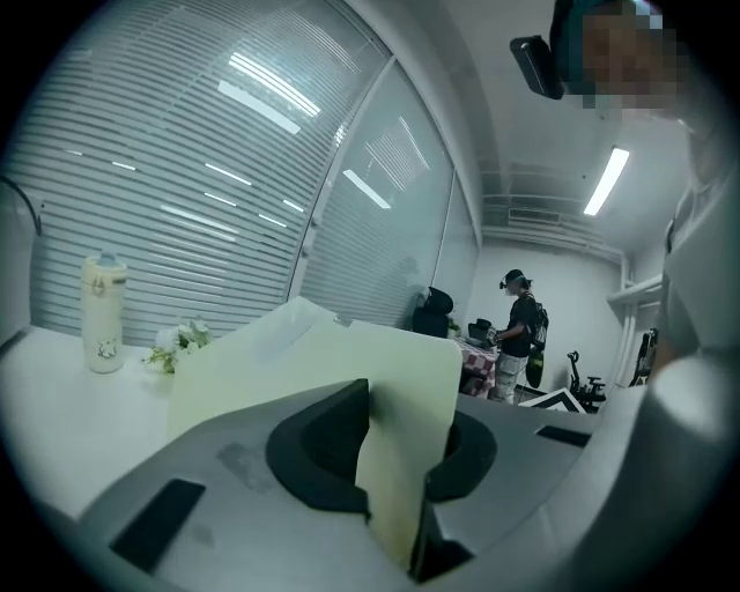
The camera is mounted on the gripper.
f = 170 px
does the surface at x=482, y=235 exceed 2000 millimeters in distance from the camera
(a) No (b) Yes
(b)
Find how much deeper the surface at x=460, y=215 is than the surface at x=334, y=201 in this image.
(a) 1170 millimeters (b) 3820 millimeters (c) 2114 millimeters
(a)
Estimate the distance from the camera to the surface at x=279, y=175.
(a) 870 millimeters (b) 400 millimeters
(b)
State how much farther from the camera the surface at x=438, y=161 is than the surface at x=243, y=265.
(a) 3102 millimeters (b) 712 millimeters (c) 1486 millimeters
(b)
The surface at x=478, y=384 from the surface at x=438, y=161, distance?
(a) 213 millimeters (b) 885 millimeters (c) 435 millimeters (d) 1801 millimeters
(d)
The surface at x=334, y=201 from the surface at x=482, y=235, distance?
(a) 3481 millimeters (b) 1756 millimeters (c) 885 millimeters (d) 447 millimeters
(a)
Distance from camera to the surface at x=478, y=384: does it exceed 2300 millimeters?
(a) Yes (b) No
(b)
How long would a straight line from the surface at x=243, y=265 to the surface at x=460, y=215 be?
(a) 2028 millimeters (b) 1014 millimeters (c) 507 millimeters
(a)
